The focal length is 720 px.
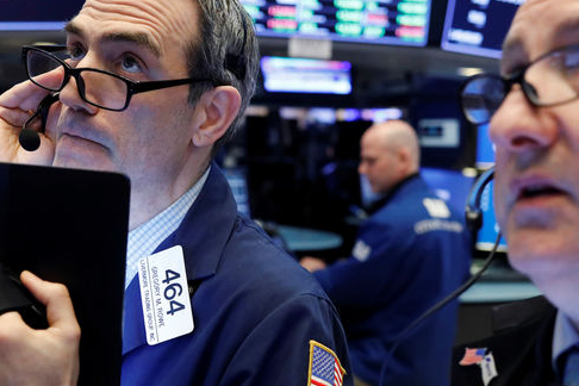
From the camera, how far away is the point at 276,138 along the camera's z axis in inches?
142

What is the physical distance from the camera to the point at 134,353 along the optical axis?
3.55ft

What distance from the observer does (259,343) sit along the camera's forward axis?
1000 millimetres

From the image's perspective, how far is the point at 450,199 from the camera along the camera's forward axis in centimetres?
384

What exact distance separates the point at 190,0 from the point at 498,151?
709 mm

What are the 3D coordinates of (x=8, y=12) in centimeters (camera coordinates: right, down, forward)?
(-92, -59, 230)

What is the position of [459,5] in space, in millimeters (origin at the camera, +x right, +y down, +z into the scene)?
(616, -684, 2678)

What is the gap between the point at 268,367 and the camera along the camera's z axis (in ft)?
3.24

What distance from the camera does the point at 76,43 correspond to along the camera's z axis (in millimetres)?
1236

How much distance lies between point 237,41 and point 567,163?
79 centimetres

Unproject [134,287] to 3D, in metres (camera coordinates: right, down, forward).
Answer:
(-0.25, 0.15, 1.13)

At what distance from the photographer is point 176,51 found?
1.22 m

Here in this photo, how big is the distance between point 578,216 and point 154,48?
2.49 ft

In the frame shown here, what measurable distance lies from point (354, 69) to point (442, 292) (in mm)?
1035

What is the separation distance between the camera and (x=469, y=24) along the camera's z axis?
2.71 meters

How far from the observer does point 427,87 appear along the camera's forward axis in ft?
12.0

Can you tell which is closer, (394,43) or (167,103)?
(167,103)

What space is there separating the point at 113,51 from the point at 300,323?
54cm

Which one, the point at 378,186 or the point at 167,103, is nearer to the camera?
the point at 167,103

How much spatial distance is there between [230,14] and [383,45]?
56.8 inches

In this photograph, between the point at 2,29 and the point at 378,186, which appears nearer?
the point at 2,29

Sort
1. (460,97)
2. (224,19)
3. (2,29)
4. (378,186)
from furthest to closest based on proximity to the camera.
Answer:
(378,186) > (2,29) > (224,19) > (460,97)

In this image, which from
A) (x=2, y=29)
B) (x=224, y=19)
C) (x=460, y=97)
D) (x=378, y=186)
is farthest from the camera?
(x=378, y=186)
